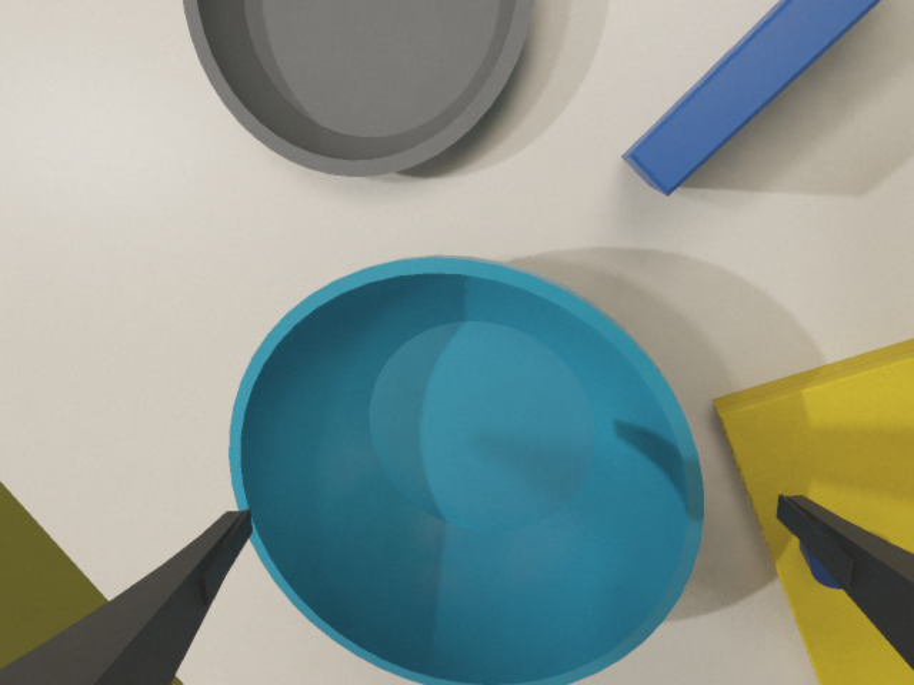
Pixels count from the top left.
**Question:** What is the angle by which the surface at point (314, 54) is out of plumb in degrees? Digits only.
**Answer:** 90

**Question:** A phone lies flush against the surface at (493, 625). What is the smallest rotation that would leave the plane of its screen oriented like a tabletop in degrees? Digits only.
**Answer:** 66

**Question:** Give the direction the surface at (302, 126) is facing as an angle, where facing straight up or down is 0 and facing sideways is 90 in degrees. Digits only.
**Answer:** 57

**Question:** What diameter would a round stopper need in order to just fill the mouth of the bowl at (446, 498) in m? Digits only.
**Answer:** 0.108

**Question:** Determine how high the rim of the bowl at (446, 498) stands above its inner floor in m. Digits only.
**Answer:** 0.038

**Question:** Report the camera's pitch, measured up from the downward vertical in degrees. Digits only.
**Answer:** 21

